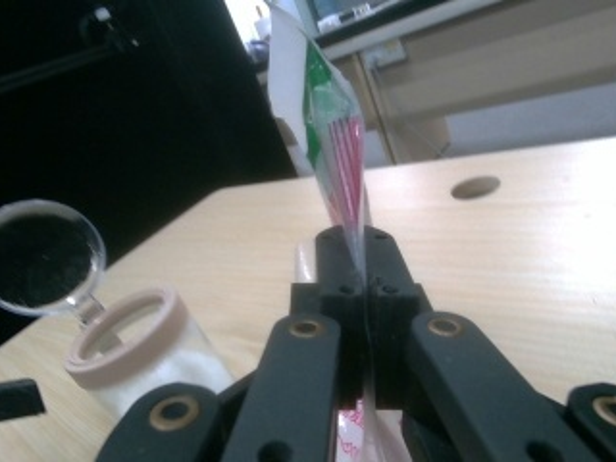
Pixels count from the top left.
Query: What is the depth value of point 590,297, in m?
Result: It's 0.256 metres away.
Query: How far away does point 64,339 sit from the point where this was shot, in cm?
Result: Estimated at 50.5 centimetres.
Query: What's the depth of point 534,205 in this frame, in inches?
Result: Approximately 14.2 inches.
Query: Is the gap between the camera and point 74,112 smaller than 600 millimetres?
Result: no
